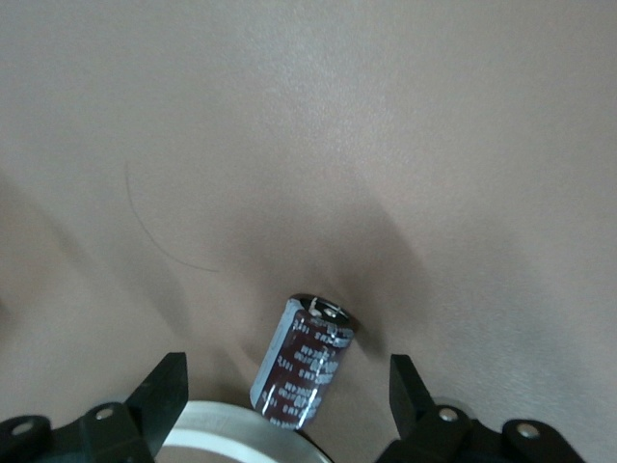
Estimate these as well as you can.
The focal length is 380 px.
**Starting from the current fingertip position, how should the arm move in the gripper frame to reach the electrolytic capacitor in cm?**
right by 1.1 cm; up by 2.7 cm; back by 2.2 cm

